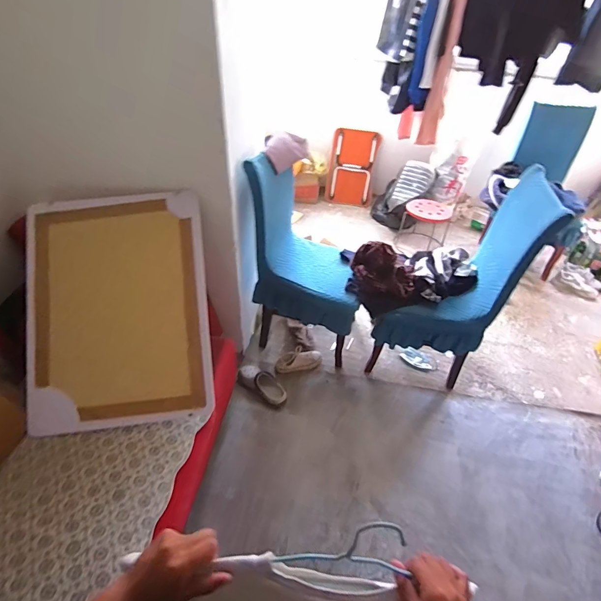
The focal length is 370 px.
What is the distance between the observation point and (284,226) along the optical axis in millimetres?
1808

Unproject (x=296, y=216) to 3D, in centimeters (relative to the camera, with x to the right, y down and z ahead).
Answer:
(-2.9, -64.1, 287.9)

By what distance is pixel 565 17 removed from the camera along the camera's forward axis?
5.742ft

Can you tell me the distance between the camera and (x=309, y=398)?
1.761 metres

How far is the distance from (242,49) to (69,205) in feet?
4.965

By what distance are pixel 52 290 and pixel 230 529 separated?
1003mm

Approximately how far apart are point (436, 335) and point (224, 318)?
3.284ft

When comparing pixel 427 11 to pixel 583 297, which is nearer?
pixel 427 11

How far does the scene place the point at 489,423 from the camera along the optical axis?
1.726 m

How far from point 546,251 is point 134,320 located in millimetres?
2501

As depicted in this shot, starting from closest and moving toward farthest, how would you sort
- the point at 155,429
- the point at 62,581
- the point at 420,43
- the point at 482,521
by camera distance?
the point at 62,581 < the point at 155,429 < the point at 482,521 < the point at 420,43

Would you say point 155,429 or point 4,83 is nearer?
point 4,83

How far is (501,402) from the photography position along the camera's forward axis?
1.809 meters

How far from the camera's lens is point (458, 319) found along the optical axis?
1557 mm

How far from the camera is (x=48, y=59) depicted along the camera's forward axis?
98.4 cm

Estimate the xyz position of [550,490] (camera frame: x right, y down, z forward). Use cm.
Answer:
(105.9, 80.5, 155.3)

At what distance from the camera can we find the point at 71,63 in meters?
1.039

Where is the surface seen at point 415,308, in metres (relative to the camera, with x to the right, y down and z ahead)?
(0.503, 0.036, 1.624)

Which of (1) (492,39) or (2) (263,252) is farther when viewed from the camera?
(1) (492,39)

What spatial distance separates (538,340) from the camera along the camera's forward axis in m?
2.095

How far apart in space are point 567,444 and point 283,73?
2.655m

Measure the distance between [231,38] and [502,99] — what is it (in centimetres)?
169.0

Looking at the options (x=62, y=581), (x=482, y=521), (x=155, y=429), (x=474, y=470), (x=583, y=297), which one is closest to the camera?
(x=62, y=581)
